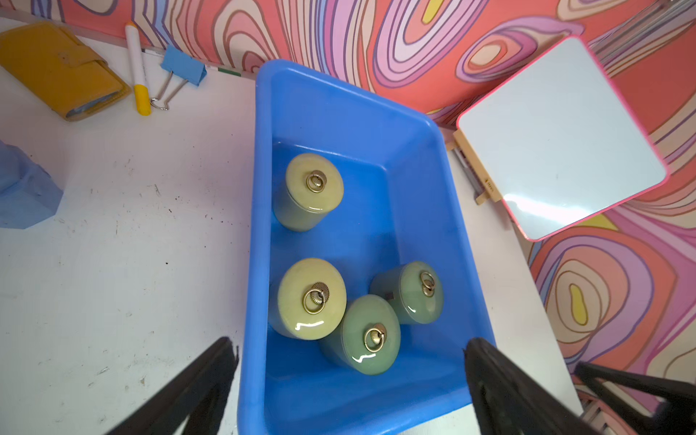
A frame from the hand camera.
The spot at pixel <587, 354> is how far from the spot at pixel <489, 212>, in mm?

403

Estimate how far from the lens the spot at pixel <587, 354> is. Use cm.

60.6

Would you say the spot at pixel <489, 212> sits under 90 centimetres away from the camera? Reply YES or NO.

YES

